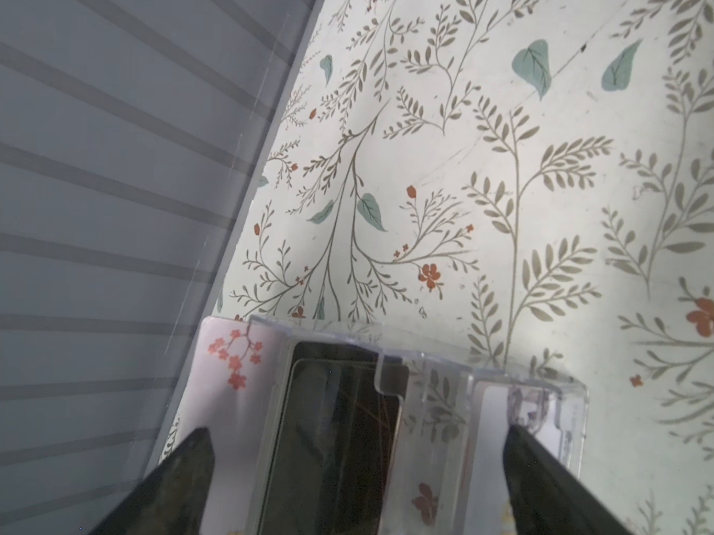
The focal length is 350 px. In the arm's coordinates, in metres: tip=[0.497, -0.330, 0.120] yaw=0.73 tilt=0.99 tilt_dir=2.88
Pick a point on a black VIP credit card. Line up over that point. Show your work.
Black VIP credit card: at (339, 422)
Spot straight below the gripper: (442, 424)
Error right in the image ≈ -0.021 m
Error up in the image ≈ 0.002 m
Image right, in the arm's axes = (cos(yaw), sin(yaw)) = (cos(0.73), sin(0.73)) = (0.745, 0.667)
Image up, in the arm's axes = (-sin(yaw), cos(yaw)) = (-0.667, 0.745)
Move = error right × image right + error up × image up = -0.021 × (0.745, 0.667) + 0.002 × (-0.667, 0.745) = (-0.017, -0.013) m
Goal = tip + move = (0.497, -0.330) + (-0.017, -0.013) = (0.480, -0.343) m
Distance to move = √((-0.017)² + (-0.013)²) = 0.021 m
Lined up before moving (within 0.02 m)? 0.021 ≥ 0.02, so no
